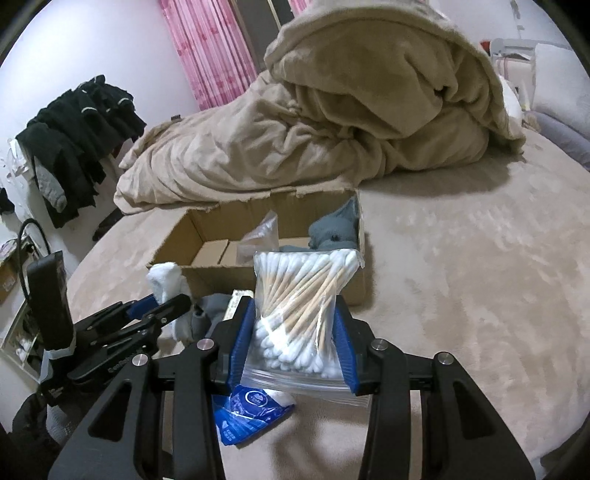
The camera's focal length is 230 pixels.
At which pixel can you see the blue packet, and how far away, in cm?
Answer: (247, 410), 14.8 cm
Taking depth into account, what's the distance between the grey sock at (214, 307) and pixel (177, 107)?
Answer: Approx. 292.5 cm.
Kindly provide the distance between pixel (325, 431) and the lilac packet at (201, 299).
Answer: I can't tell, because I don't see any lilac packet.
